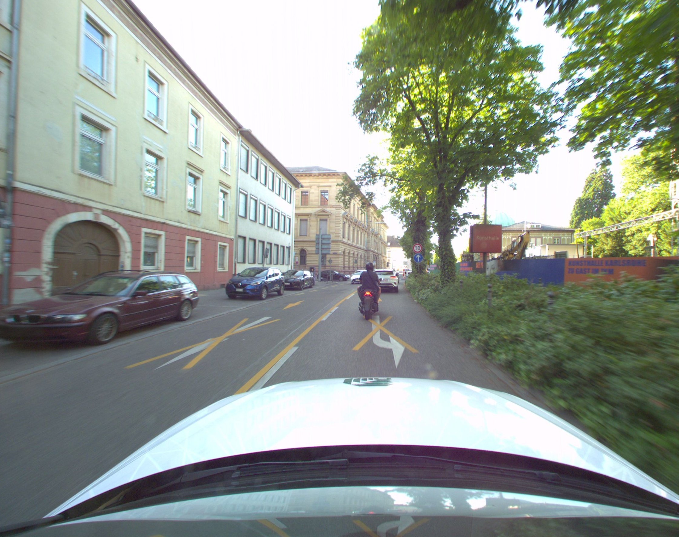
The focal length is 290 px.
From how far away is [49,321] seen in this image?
231 inches

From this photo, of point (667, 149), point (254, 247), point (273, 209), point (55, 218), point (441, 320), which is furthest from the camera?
point (273, 209)

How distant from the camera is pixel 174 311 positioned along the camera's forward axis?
855 cm

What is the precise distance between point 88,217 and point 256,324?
24.1ft

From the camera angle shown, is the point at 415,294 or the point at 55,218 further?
the point at 415,294

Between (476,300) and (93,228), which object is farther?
(93,228)

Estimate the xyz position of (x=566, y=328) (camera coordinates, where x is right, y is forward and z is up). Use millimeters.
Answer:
(2910, 3502, -750)

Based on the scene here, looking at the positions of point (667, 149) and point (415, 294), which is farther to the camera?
point (415, 294)

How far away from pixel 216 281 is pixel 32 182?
10831 mm

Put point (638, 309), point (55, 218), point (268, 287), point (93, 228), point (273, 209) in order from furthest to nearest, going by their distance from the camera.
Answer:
1. point (273, 209)
2. point (268, 287)
3. point (93, 228)
4. point (55, 218)
5. point (638, 309)

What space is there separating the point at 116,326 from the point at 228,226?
1498 cm

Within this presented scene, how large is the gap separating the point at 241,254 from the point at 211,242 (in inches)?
174

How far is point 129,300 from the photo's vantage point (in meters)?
7.14

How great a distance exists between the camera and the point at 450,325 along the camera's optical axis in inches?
272

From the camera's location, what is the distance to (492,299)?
7.15 meters

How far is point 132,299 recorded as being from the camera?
284 inches

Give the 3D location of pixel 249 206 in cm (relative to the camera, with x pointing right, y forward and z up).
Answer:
(-699, 2395, 489)

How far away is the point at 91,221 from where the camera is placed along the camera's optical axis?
10924mm

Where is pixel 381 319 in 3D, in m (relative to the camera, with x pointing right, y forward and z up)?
(1.27, 8.60, -1.49)

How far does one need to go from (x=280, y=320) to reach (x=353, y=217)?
4466cm

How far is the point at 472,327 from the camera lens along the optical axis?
5926 mm

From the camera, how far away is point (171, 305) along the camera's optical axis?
845cm

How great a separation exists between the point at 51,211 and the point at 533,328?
13.0 m
